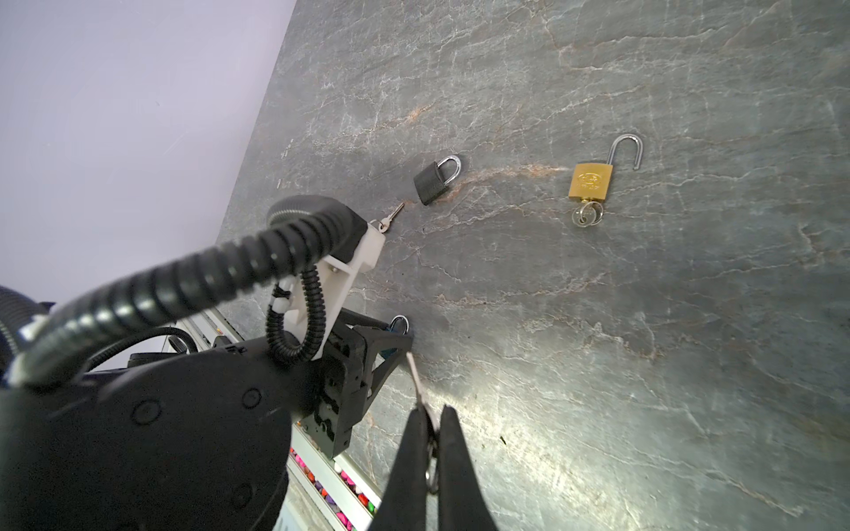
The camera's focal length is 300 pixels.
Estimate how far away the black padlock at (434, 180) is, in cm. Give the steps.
Physical size ≈ 5.2 cm
Endpoints: (417, 194), (460, 160)
Size in the image = √((460 − 417)² + (194 − 160)²) = 55 px
Distance from the camera = focal length × physical size ÷ size in the image = 300 × 5.2 ÷ 55 = 28.4 cm
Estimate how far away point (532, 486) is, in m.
0.20
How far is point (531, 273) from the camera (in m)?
0.23
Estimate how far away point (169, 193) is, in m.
0.55
